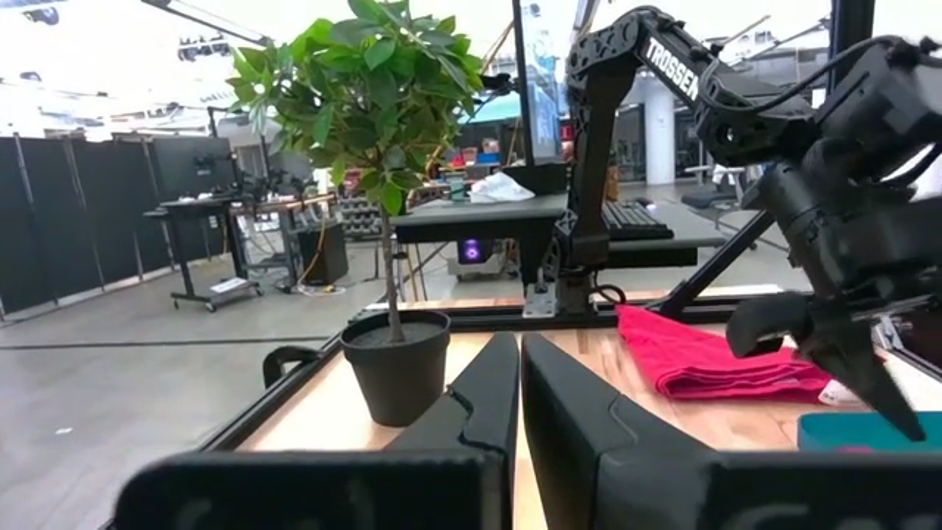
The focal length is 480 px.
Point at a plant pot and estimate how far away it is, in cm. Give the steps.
Location: (398, 368)
Opposite edges: (353, 368), (443, 368)
Size in pixels = 443 - 353 = 90 px
True size ≈ 9.6 cm
Distance = focal length × true size / size in pixels = 480 × 9.6 / 90 = 51.2 cm
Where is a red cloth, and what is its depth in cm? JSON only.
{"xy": [688, 365], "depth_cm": 55.2}
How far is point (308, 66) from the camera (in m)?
0.421
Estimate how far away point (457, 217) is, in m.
1.118
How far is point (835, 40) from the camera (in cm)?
56.4
